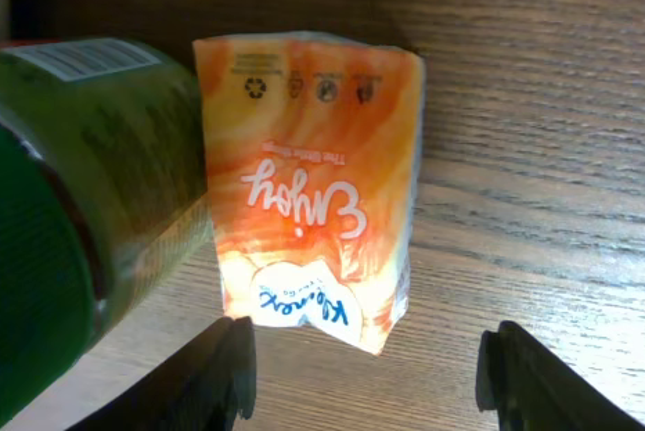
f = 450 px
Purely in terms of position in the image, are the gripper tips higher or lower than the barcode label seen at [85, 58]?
The gripper tips are lower in the image.
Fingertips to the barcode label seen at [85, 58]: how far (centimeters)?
About 8.6 centimeters straight-line.
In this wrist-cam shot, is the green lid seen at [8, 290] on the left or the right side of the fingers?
That's left.
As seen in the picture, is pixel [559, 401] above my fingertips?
No.
